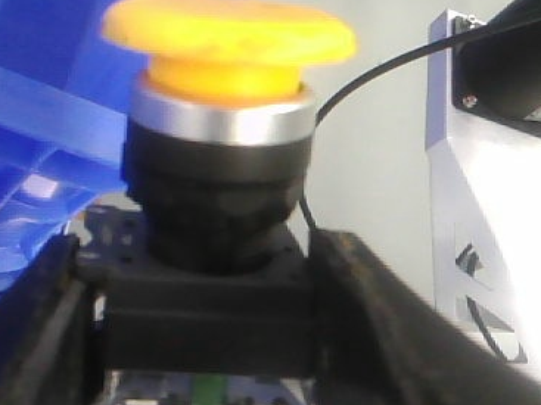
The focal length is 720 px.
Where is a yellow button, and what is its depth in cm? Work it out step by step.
Position in the image: (220, 49)
Opposite edges: (112, 42), (343, 58)
Apparent span = √((343 - 112)² + (58 - 42)²) = 232 px
Physical span ≈ 3.3 cm
Depth = focal length · physical span / apparent span = 720 · 3.3 / 232 = 10.2 cm
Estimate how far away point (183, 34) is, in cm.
9.6
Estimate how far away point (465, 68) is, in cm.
48.5
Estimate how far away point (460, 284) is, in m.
0.520
